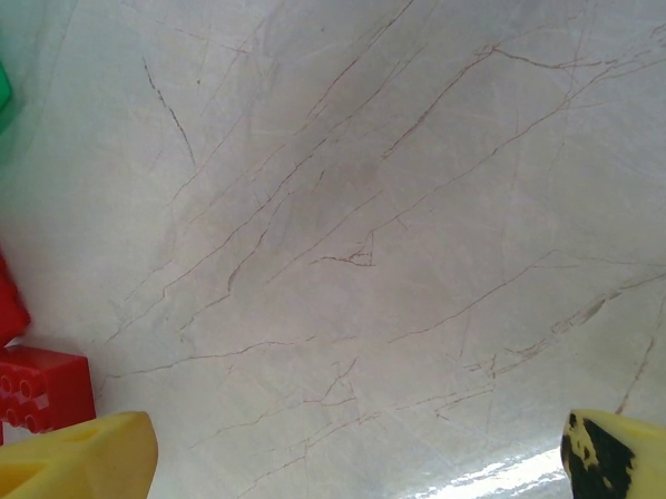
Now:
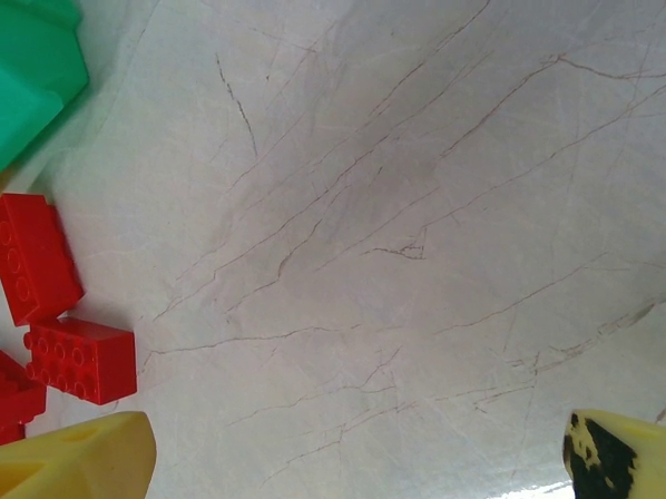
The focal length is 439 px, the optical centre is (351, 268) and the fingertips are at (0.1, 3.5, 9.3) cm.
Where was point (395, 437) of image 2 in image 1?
[360, 449]
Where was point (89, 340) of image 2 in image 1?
[38, 369]
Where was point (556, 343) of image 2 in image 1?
[511, 345]
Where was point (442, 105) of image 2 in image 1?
[379, 103]
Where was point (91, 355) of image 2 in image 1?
[40, 385]
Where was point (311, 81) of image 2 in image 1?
[244, 84]
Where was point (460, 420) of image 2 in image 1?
[423, 428]
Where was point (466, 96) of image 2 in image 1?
[402, 93]
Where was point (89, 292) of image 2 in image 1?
[36, 318]
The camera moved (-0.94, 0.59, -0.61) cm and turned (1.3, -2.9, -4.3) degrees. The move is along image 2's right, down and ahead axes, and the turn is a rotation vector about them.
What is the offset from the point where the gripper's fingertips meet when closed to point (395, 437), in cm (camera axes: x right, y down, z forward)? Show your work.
In image 1: (360, 449)
Lens distortion: small
Without the rotation = (360, 449) rotated by (-1.3, 2.9, 4.3) degrees = (368, 462)
Disparity in x = 368 − 395 = -27 px
Pixels from centre = 368 − 351 = 17 px
Depth = (focal length × move right − pixels from centre × move ahead) / disparity = (439 × (-0.94) − 17 × (-0.61)) / (-27) = (-412.66 − (-10.37)) / (-27) = -402.29 / (-27) = 14.9 cm
Right of the camera = (x − centre x) × depth / focal length = (395 − 351) × 14.9 / 439 = 1.5 cm
Down from the camera = (y − centre y) × depth / focal length = (437 − 268) × 14.9 / 439 = 5.7 cm
From the fingertips = (right, down, depth) − fingertips = (1.5, 5.7, 14.9) − (0.1, 3.5, 9.3) = (1.4, 2.2, 5.6) cm
Would closing now pinch that exact spot? no
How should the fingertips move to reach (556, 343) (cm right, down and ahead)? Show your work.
In image 1: (511, 345)
Lens distortion: small
Without the rotation = (511, 345) rotated by (-1.3, 2.9, 4.3) degrees = (531, 370)
Disparity in y = 370 − 343 = 27 px
Pixels from centre = 370 − 268 = 102 px
Depth = (focal length × move down − pixels from centre × move ahead) / disparity = (439 × 0.59 − 102 × (-0.61)) / 27 = (259.01 − (-62.22)) / 27 = 321.23 / 27 = 11.9 cm
Right of the camera = (x − centre x) × depth / focal length = (556 − 351) × 11.9 / 439 = 5.6 cm
Down from the camera = (y − centre y) × depth / focal length = (343 − 268) × 11.9 / 439 = 2.0 cm
From the fingertips = (right, down, depth) − fingertips = (5.6, 2.0, 11.9) − (0.1, 3.5, 9.3) = (5.5, -1.5, 2.6) cm
Would closing now pinch that exact spot? no
